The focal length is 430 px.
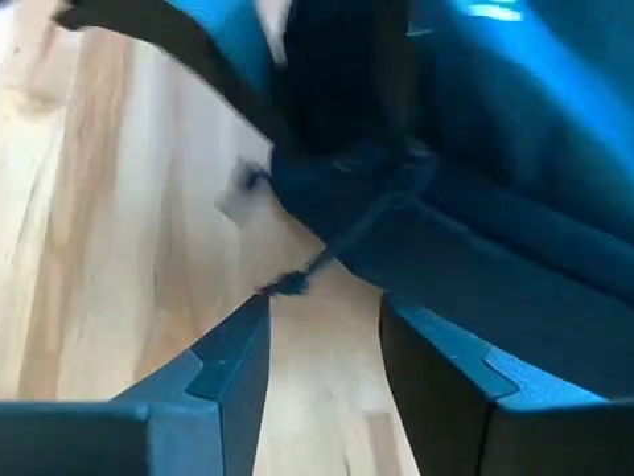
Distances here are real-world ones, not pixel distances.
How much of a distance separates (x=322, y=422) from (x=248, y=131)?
14.8 centimetres

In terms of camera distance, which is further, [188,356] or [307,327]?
[307,327]

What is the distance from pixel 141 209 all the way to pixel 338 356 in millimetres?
113

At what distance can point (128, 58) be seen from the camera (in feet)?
0.807

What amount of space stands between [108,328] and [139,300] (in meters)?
0.016

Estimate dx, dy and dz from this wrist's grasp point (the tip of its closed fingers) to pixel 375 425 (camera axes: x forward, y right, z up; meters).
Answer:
(0.055, 0.019, -0.053)

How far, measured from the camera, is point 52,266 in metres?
0.180

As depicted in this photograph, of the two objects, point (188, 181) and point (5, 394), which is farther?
point (188, 181)

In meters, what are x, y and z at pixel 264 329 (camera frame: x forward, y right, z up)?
(0.085, -0.011, -0.018)

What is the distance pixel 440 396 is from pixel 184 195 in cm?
16.3

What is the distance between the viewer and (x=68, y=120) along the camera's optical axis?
0.720ft

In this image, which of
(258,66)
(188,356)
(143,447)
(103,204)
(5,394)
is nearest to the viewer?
(143,447)

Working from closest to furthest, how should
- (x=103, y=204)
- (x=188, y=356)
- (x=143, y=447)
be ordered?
(x=143, y=447), (x=188, y=356), (x=103, y=204)

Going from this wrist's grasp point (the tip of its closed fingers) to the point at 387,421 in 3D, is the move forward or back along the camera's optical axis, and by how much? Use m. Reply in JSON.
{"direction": "forward", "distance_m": 0.056}

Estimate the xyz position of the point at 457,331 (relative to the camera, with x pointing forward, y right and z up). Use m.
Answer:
(0.084, 0.027, -0.018)

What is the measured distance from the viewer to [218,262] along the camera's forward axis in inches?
7.49

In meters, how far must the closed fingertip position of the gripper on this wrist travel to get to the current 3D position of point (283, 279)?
0.082

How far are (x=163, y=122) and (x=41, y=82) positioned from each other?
77 millimetres

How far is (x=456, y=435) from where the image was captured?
7.1 cm

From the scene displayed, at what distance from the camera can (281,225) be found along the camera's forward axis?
20.3 centimetres

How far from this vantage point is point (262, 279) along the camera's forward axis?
18.8cm

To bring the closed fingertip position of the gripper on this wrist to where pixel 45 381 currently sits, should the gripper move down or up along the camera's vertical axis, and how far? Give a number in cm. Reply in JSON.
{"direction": "down", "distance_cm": 3.7}

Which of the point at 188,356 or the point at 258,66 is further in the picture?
the point at 258,66

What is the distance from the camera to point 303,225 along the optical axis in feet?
0.660

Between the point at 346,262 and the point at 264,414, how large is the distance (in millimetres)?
70

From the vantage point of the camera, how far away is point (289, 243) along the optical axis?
0.198m

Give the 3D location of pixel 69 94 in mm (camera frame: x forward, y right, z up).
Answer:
(228, -138, 80)
